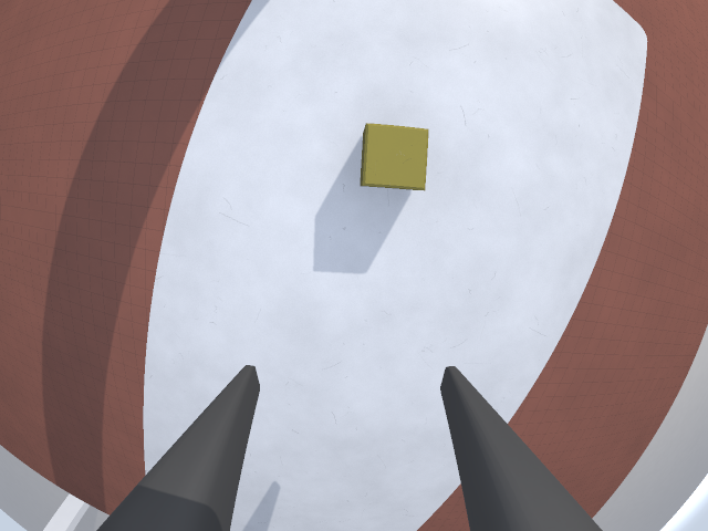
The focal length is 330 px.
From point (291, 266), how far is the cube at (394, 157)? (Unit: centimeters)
9.4 cm
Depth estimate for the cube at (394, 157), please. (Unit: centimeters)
15.9 cm
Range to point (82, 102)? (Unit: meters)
0.171 m
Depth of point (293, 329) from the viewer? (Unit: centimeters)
21.6 cm
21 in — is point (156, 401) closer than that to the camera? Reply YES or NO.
YES
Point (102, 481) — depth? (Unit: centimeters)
27.0 cm
